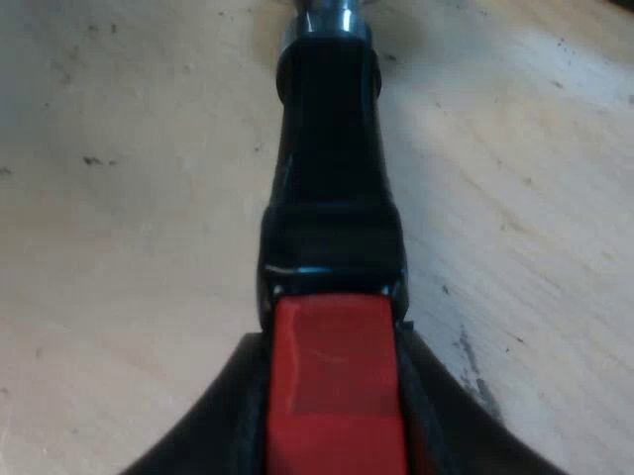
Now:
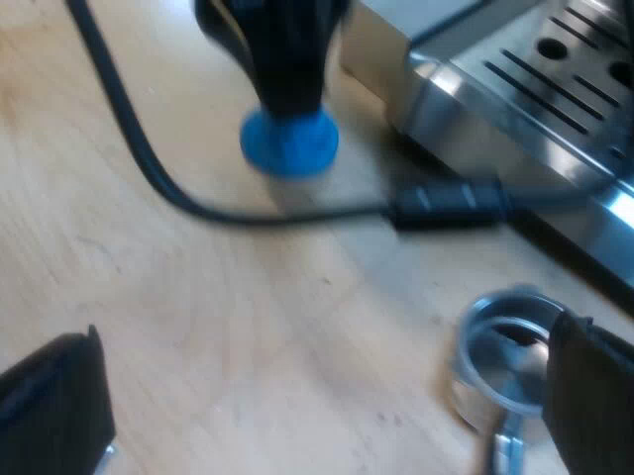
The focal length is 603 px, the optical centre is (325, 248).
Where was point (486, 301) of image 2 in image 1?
out of view
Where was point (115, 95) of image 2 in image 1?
out of view
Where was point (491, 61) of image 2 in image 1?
out of view
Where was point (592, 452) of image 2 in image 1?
on the gripper
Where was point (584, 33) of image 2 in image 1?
out of view
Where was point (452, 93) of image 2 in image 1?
out of view
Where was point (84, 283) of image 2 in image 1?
out of view
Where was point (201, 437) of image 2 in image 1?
out of view
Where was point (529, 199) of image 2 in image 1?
out of view
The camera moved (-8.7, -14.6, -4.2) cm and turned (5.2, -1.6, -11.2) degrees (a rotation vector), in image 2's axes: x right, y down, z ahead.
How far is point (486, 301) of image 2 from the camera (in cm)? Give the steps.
Match in image 1: out of view, so can't triangulate
Depth by eye ≈ 26.9 cm
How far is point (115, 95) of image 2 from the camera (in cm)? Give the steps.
Match in image 1: out of view, so can't triangulate
Depth by eye ≈ 35.7 cm
